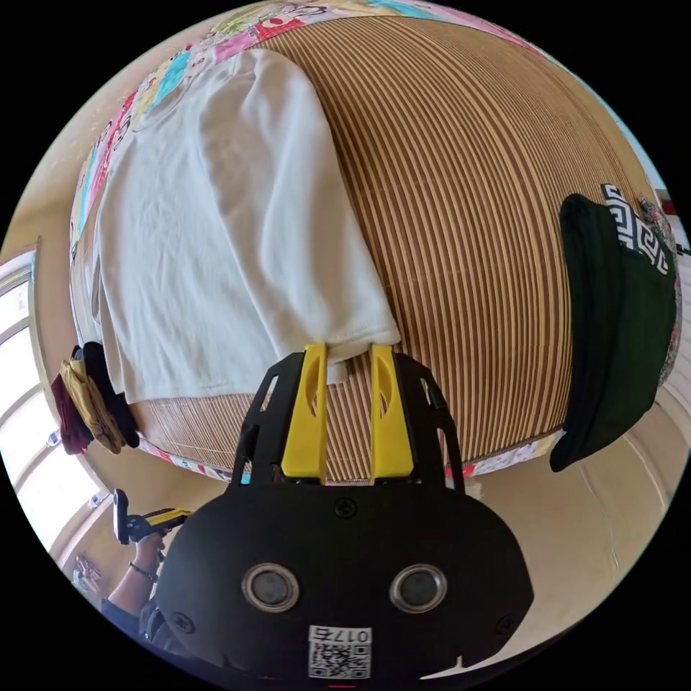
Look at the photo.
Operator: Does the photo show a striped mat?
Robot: yes
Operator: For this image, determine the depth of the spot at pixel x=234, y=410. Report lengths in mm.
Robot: about 205 millimeters
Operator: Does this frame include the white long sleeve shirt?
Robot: yes
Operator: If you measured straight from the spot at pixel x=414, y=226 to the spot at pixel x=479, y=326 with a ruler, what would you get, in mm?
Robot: about 85 millimeters
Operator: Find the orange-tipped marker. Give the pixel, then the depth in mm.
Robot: No orange-tipped marker in view, so I can't say.
